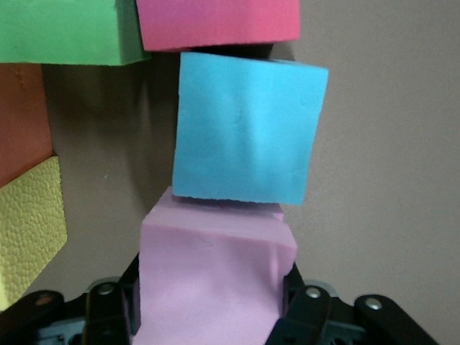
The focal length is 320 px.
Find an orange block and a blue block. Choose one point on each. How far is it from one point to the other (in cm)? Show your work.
Orange block: at (11, 132), depth ~ 15.2 cm
Blue block: at (248, 116), depth ~ 12.9 cm
Offset across the image ~ 11.4 cm
Depth offset = 15.2 - 12.9 = 2.3 cm
Straight-line distance = sqrt(offset across the image**2 + depth offset**2) = sqrt(11.4**2 + 2.3**2) = 11.6 cm
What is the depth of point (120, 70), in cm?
17.8
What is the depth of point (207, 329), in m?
0.127
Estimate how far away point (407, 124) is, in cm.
19.6
